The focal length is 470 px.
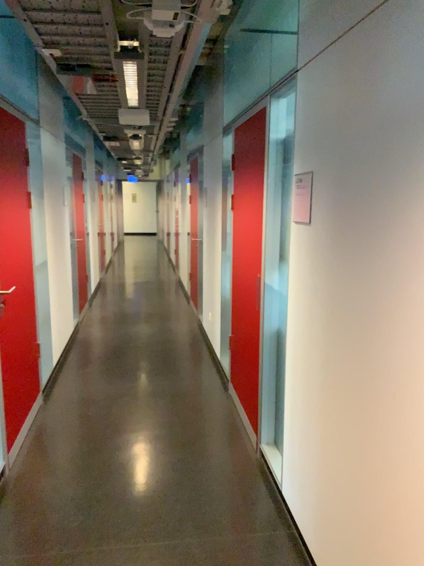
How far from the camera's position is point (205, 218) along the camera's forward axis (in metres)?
4.86

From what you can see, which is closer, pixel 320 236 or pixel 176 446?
pixel 320 236

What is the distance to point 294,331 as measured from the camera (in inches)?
86.5

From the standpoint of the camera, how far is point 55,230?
4.26 m

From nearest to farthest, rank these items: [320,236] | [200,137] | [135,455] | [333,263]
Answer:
[333,263] < [320,236] < [135,455] < [200,137]

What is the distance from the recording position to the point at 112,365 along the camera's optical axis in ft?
14.9

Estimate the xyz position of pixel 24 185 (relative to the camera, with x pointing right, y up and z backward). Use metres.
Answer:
(-1.19, 0.58, -3.02)

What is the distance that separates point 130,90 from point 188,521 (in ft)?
8.55

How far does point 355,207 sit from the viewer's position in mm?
1543

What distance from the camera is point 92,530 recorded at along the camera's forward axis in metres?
2.28

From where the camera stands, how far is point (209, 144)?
14.7 ft

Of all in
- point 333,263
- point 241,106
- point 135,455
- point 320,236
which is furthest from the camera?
point 241,106

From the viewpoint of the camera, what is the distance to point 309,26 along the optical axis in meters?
1.93

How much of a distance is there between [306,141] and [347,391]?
1.03 m

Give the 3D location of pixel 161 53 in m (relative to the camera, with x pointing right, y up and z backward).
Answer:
(-0.25, 1.13, -2.39)

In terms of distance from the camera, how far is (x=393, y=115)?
4.25 feet

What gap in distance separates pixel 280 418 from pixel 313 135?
4.64ft

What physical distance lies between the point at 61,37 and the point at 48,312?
2.34m

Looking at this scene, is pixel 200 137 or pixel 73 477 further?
pixel 200 137

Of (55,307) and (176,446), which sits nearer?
(176,446)

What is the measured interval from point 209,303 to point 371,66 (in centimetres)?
342

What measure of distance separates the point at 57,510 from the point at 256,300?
1635 mm

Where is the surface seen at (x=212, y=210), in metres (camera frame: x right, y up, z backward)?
(0.01, 0.64, -4.52)
